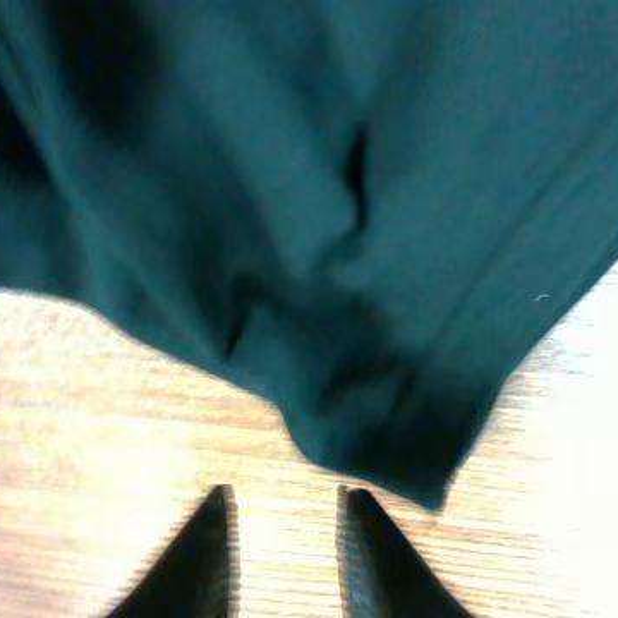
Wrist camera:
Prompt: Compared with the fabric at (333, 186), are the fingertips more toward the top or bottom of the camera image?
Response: bottom

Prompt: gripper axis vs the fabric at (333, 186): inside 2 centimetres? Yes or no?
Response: no

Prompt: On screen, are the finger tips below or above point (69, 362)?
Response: below

